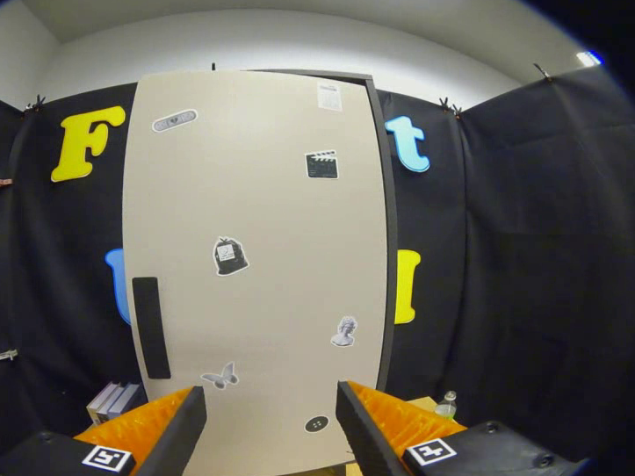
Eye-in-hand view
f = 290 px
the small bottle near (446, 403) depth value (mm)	547
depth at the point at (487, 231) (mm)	1007
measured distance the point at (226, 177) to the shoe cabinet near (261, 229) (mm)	80
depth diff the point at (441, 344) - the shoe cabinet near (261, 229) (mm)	719
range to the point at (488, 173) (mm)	1001
